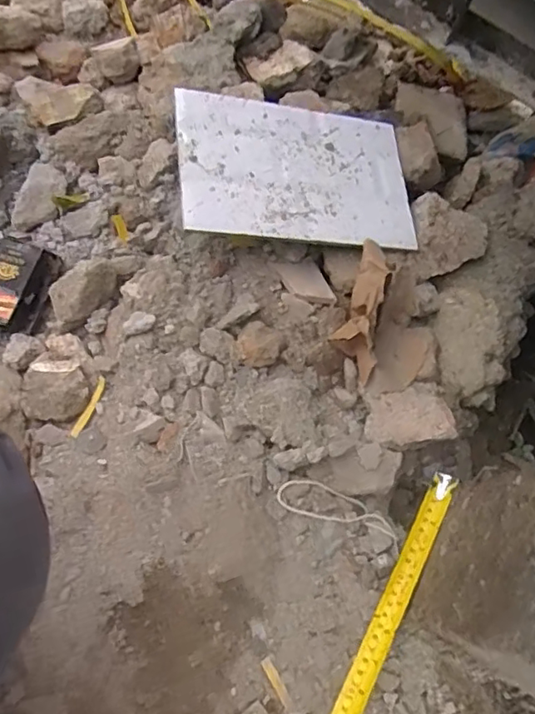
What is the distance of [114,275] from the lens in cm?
59.4

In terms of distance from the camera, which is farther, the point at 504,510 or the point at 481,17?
the point at 481,17

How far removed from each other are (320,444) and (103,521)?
0.214 m

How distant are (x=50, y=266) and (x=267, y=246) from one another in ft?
0.763

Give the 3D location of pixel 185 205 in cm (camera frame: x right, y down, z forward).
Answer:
(-8.0, -14.7, 56.6)

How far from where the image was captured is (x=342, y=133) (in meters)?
0.669

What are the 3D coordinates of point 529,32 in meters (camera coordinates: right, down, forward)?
(0.298, -0.369, 0.665)

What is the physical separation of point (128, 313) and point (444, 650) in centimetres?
42.4

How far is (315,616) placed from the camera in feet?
1.706

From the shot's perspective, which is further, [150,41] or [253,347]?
[150,41]

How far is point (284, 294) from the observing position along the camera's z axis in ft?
2.027

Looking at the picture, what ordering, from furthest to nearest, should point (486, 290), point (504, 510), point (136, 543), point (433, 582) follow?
point (486, 290)
point (136, 543)
point (433, 582)
point (504, 510)

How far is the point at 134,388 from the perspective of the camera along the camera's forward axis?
55.7 centimetres

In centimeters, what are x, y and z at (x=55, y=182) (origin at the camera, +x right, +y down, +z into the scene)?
(-22.8, -18.7, 62.7)

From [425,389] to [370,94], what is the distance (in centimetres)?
39.9

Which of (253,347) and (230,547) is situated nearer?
(230,547)

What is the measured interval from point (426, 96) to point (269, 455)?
50.3cm

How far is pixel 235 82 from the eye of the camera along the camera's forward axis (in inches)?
27.82

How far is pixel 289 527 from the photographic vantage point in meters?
0.542

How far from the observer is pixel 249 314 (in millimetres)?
595

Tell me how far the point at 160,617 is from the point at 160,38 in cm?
66.1

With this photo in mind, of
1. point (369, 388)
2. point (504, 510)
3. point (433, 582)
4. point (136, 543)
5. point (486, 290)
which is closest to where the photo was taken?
point (504, 510)

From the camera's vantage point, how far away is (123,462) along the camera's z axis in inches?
21.31
